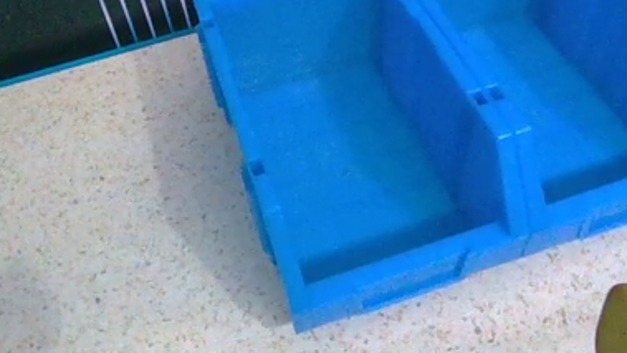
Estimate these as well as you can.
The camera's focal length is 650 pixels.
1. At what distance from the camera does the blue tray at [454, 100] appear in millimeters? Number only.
415
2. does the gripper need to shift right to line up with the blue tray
yes
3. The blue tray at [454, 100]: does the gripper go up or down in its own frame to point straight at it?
down
